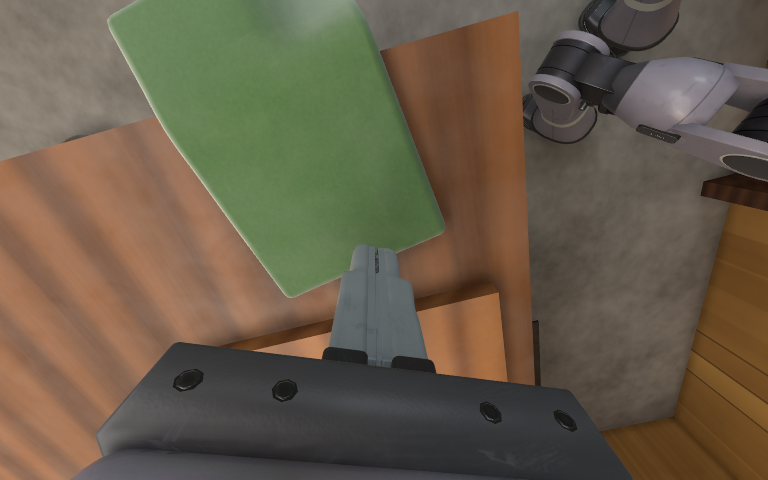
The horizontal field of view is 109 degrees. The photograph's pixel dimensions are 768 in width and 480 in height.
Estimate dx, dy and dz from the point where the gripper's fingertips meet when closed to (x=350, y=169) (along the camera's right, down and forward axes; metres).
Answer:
(-0.012, -0.056, 0.006)

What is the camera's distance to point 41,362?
21.8 cm

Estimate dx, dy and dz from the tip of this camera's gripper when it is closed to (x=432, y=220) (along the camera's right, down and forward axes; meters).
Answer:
(0.037, -0.028, 0.021)

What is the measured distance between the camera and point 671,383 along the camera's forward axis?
5.139 feet

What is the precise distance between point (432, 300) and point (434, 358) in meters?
0.049

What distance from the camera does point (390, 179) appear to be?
0.162m

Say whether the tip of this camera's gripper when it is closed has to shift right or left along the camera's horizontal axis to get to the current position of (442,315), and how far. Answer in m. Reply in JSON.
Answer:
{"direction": "right", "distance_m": 0.049}

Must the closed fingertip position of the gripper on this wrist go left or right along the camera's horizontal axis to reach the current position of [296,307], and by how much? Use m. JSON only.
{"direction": "left", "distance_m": 0.059}

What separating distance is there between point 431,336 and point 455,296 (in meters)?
0.035

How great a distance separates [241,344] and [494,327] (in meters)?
0.193

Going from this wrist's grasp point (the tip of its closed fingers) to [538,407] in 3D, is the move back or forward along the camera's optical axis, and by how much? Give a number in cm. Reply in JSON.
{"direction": "back", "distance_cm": 8.9}

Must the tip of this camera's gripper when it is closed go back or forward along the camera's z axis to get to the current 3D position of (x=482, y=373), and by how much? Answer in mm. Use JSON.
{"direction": "forward", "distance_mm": 73}

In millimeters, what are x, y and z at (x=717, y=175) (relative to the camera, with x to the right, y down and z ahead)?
(1308, -253, 1089)

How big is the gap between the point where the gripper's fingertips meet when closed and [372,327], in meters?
0.064

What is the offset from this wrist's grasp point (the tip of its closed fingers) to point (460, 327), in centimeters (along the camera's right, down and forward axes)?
(6.3, 4.9, 5.3)

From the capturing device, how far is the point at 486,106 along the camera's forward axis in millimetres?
160

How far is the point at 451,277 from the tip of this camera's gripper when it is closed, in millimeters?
78

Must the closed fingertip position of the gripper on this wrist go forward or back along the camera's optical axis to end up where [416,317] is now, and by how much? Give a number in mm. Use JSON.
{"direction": "back", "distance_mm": 53}

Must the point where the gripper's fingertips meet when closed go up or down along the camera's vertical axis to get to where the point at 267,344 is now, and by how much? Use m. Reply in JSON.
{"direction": "down", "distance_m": 0.062}

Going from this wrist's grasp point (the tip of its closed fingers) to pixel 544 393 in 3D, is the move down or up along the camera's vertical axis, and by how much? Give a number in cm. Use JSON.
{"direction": "down", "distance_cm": 2.1}
